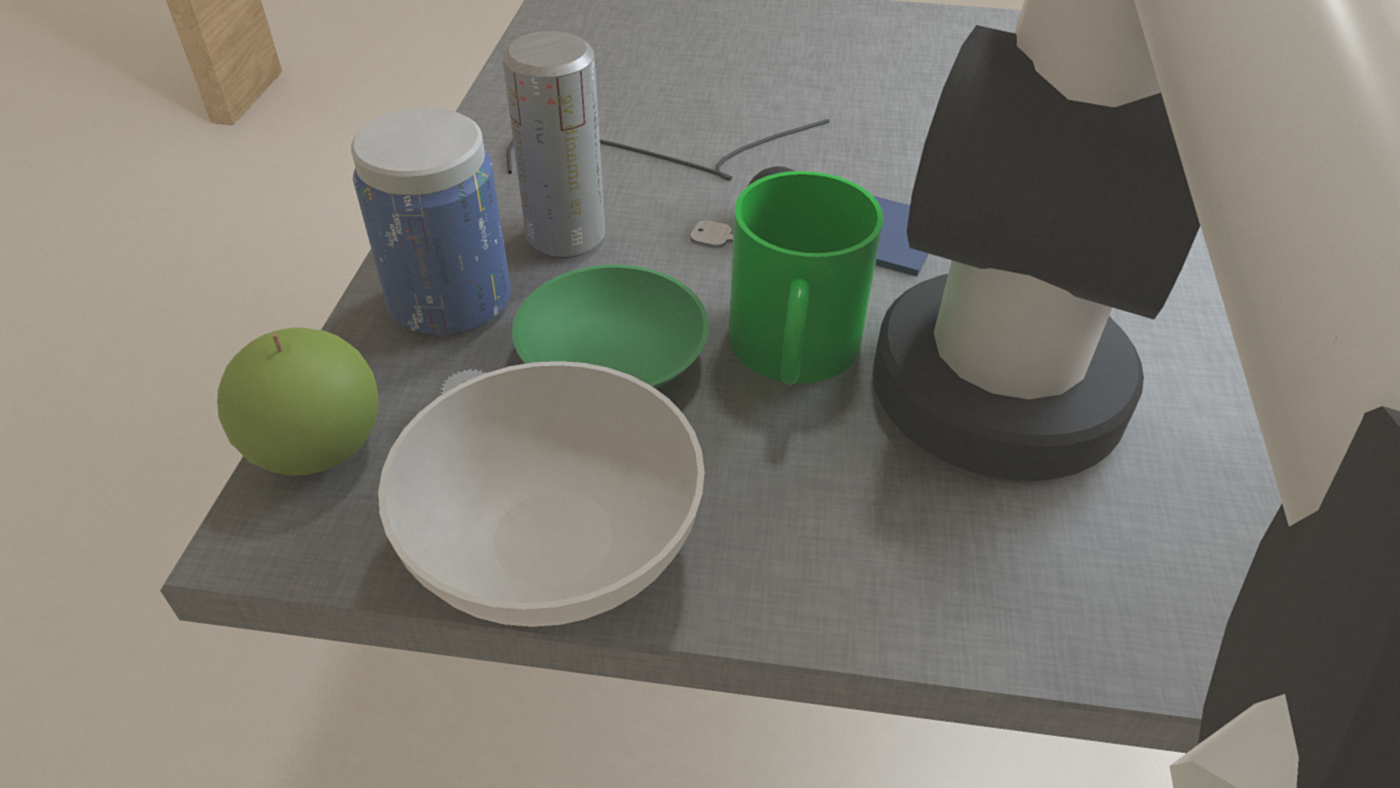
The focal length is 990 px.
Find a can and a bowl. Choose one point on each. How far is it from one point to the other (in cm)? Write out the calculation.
Can: pixel (556, 141), depth ≈ 58.6 cm
Bowl: pixel (542, 492), depth ≈ 50.6 cm
Gap across the image ≈ 20.0 cm
Depth gap = 58.6 - 50.6 = 8.0 cm
Straight-line distance = √(gap across the image² + depth gap²) = √(20.0² + 8.0²) = 21.5 cm
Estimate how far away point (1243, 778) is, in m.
0.20
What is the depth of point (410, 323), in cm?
58.6
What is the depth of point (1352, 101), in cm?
25.9
